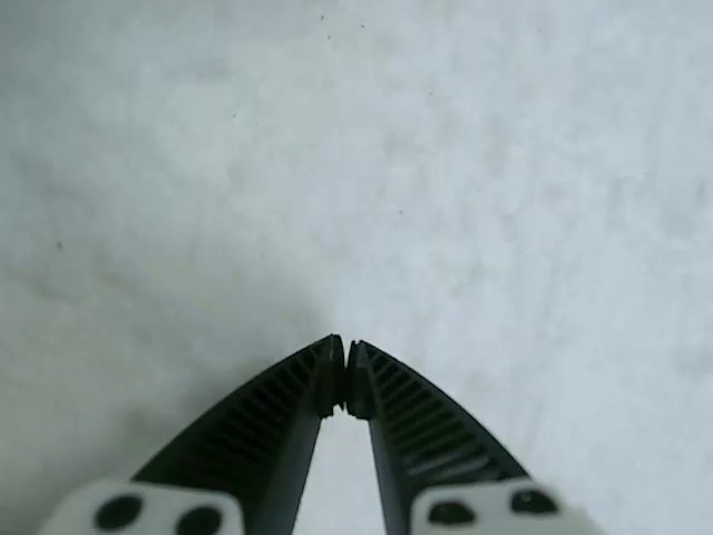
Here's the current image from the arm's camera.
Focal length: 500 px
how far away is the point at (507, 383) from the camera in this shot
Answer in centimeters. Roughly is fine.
16
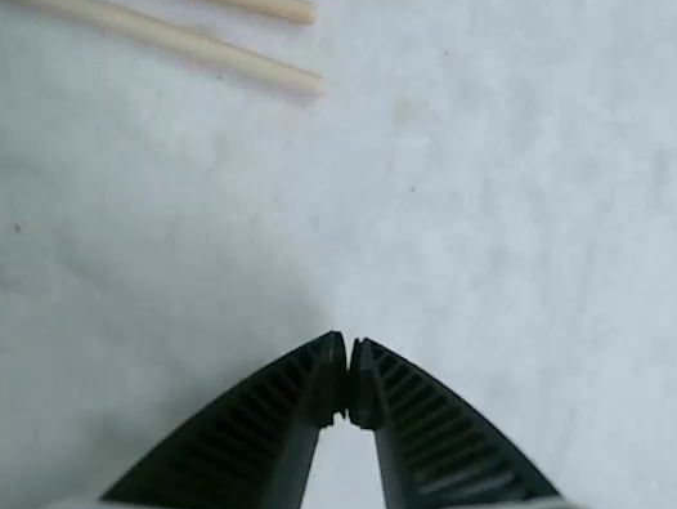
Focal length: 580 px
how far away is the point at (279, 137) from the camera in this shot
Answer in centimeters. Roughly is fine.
16
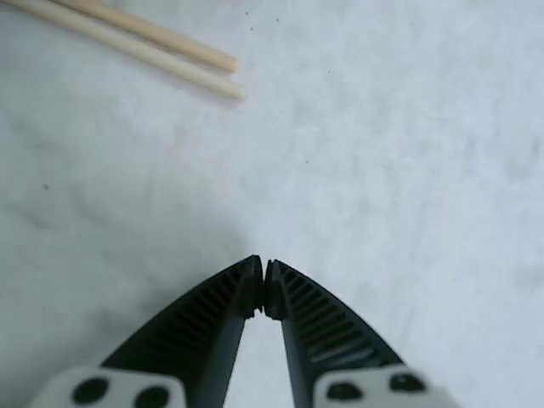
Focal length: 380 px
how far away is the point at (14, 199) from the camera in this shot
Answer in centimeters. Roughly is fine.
14
